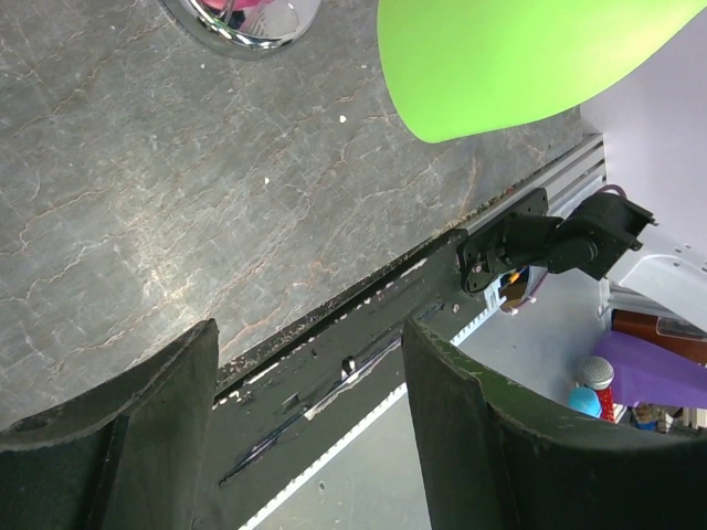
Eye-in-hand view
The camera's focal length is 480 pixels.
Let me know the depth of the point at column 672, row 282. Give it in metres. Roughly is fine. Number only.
0.51
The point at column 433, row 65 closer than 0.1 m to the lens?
no
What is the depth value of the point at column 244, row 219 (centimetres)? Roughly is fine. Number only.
37
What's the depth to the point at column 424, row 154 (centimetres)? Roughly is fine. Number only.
51
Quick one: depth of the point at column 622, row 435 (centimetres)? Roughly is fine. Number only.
6
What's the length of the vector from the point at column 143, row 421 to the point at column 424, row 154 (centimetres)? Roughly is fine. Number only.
47
